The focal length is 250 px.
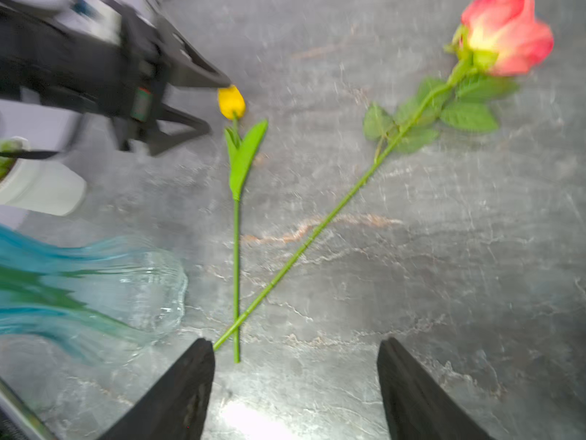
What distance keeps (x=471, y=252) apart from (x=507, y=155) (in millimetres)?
97

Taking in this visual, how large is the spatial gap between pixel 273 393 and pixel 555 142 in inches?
12.91

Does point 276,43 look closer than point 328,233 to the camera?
No

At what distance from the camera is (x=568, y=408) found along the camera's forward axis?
165 mm

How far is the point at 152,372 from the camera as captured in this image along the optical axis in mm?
259

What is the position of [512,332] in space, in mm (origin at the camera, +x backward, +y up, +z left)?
(-186, -78, -164)

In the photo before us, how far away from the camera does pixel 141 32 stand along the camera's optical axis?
0.607 ft

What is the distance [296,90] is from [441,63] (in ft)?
0.58

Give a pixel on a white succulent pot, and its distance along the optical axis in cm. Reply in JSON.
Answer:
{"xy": [29, 183], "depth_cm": 33.0}

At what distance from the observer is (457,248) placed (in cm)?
21.5

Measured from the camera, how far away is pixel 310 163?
29.0cm

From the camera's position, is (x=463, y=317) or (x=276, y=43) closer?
(x=463, y=317)

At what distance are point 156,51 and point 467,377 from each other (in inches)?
13.04

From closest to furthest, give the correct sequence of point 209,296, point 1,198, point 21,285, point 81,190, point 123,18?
point 21,285 → point 123,18 → point 209,296 → point 1,198 → point 81,190

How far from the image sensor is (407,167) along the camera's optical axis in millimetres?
253

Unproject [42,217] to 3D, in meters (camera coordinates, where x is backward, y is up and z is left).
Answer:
(-0.407, 0.004, 0.414)

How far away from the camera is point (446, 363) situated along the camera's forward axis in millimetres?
191

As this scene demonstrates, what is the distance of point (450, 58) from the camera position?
0.933 feet
